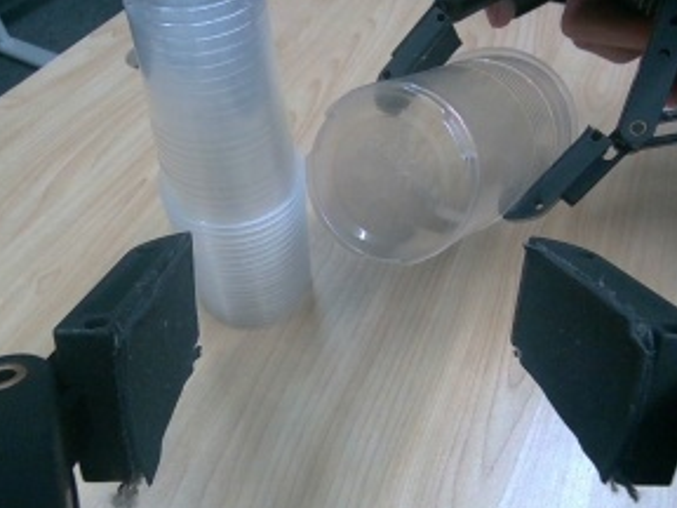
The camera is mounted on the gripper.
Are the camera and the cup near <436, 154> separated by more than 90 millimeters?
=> yes
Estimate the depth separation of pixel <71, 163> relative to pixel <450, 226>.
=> 251 millimeters
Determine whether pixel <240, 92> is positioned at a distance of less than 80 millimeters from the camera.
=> no
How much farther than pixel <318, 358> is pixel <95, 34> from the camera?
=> 221 millimeters
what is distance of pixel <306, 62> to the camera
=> 469 millimeters
